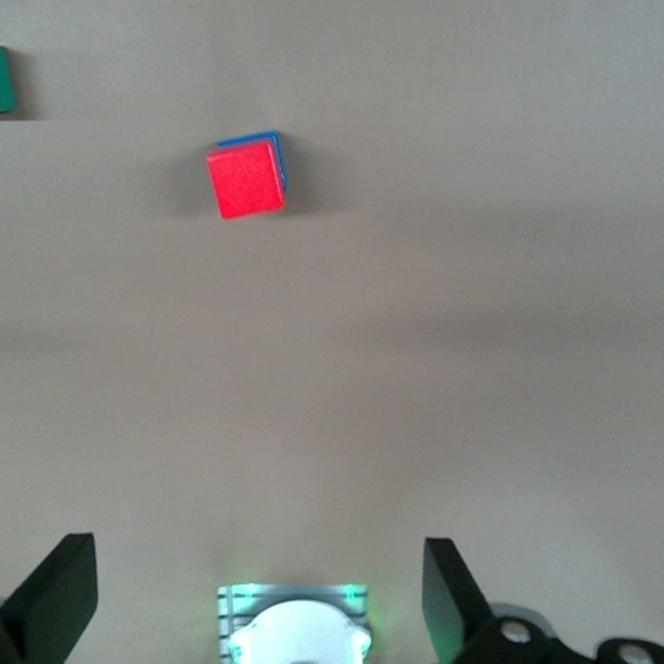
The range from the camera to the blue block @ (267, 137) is 18.1 inches.
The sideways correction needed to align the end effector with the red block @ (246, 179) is 1.2 inches left.
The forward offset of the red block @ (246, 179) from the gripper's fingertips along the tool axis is 11.2 inches.
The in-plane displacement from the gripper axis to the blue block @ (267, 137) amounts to 0.6 inches left and 7.8 inches up.
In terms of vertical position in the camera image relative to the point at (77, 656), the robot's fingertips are further up.
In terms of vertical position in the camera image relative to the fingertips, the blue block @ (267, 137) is further up.
